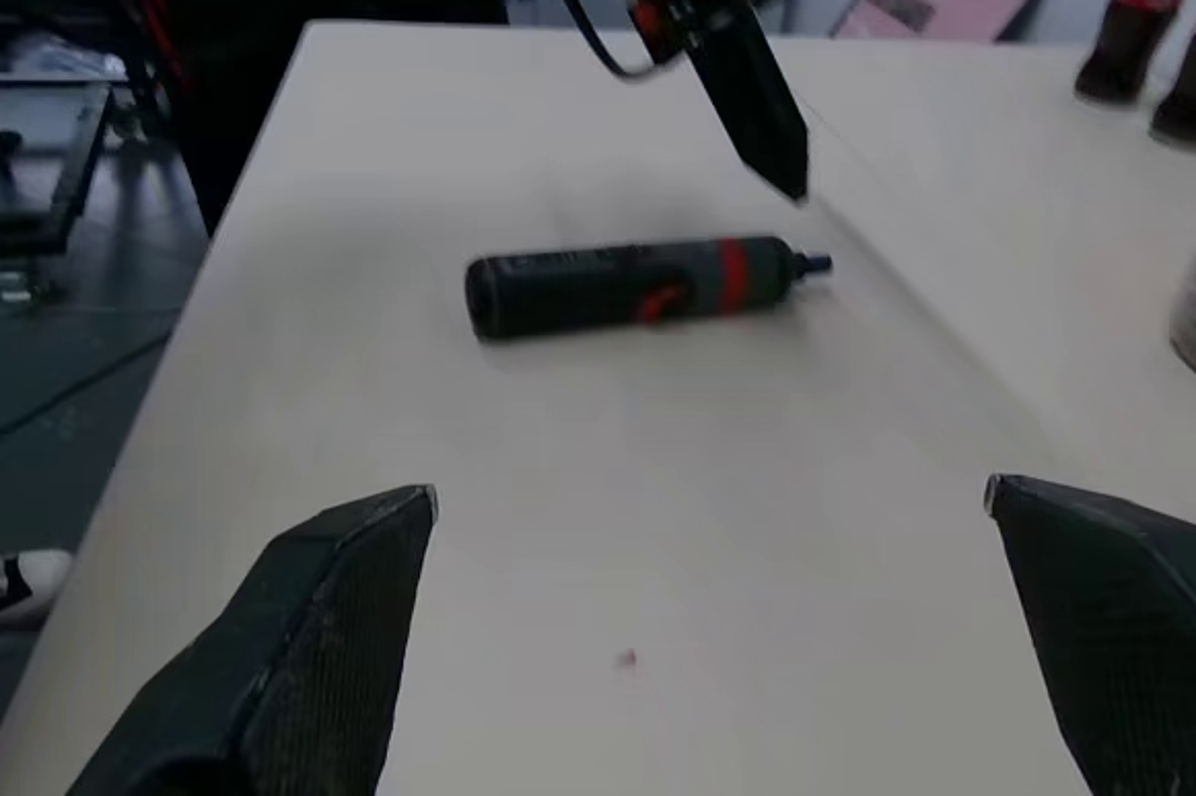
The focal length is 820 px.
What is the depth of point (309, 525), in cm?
8.2
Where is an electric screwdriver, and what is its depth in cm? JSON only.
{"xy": [630, 284], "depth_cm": 35.1}
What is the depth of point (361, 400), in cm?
31.8
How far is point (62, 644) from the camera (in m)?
0.230
